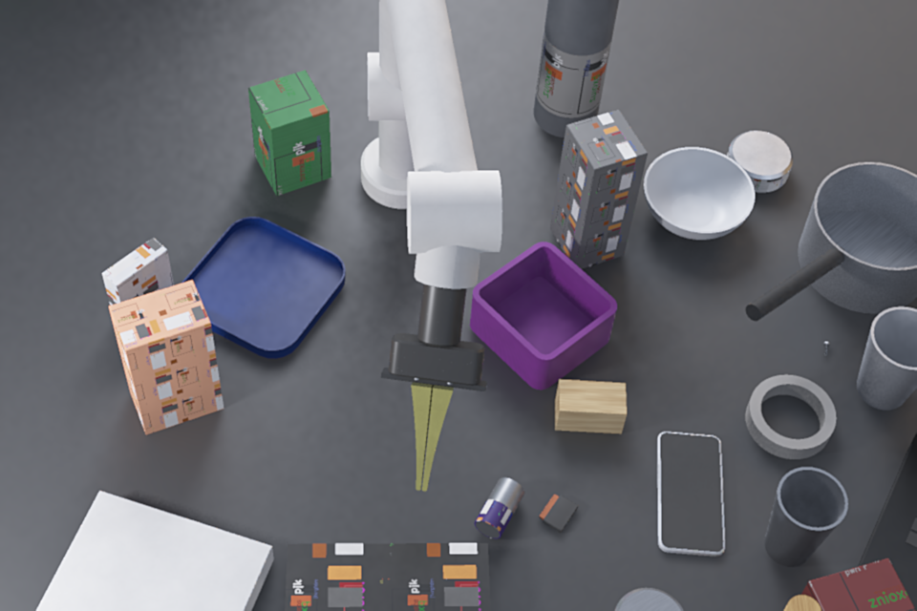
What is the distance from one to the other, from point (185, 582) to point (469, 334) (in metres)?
0.46

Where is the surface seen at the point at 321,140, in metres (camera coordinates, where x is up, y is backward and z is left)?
(0.208, -1.855, 0.173)

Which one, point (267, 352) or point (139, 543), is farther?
point (267, 352)

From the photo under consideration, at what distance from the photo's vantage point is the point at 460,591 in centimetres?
156.7

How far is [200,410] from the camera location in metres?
1.69

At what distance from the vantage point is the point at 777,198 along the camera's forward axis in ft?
6.37

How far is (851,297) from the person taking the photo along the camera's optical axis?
1821 mm

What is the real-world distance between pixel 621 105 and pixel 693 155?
0.15 m

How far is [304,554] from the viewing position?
1.58 m

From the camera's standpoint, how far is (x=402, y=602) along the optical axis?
61.25 inches

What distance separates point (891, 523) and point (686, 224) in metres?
0.47

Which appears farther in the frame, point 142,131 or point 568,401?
point 142,131

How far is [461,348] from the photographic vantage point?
58.24 inches

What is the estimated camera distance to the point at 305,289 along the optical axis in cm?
181.3

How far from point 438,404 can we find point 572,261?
1.385 ft

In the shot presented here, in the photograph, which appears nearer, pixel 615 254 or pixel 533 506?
pixel 533 506

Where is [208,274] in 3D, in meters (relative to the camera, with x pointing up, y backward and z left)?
(0.038, -1.820, 0.309)
